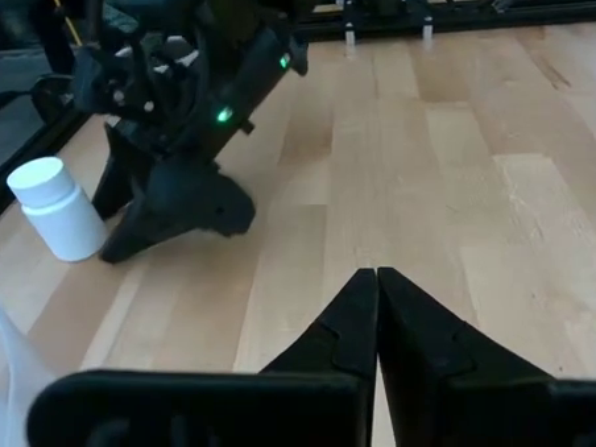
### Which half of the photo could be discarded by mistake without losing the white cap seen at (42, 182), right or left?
right

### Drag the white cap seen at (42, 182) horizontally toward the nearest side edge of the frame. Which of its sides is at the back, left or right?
right

